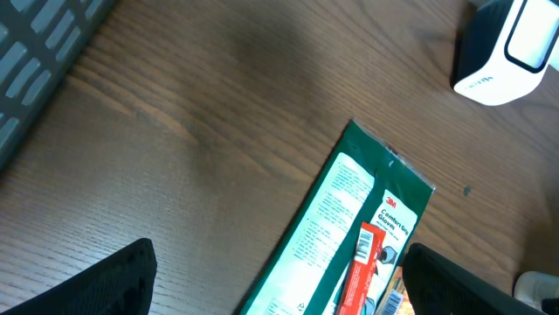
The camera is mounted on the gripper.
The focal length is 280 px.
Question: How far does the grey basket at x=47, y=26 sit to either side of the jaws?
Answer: Left by 132 millimetres

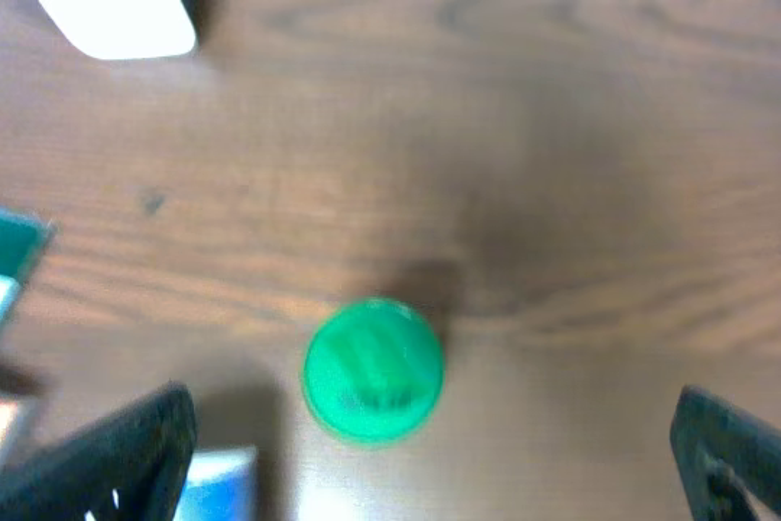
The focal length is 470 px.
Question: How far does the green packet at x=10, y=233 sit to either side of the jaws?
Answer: Left by 278 millimetres

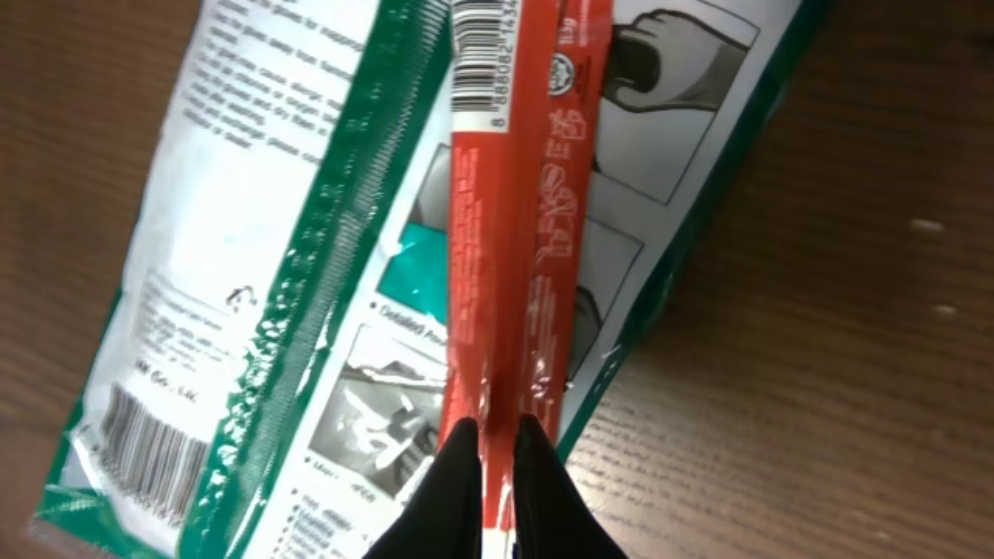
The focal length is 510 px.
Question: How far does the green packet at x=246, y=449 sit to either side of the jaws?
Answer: Left by 66 millimetres

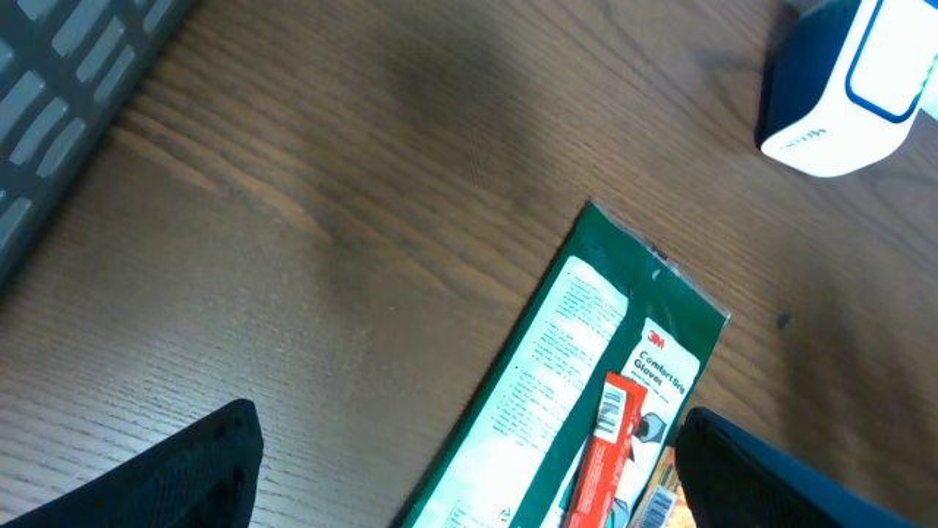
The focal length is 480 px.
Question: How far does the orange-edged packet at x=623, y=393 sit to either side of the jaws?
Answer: Right by 97 millimetres

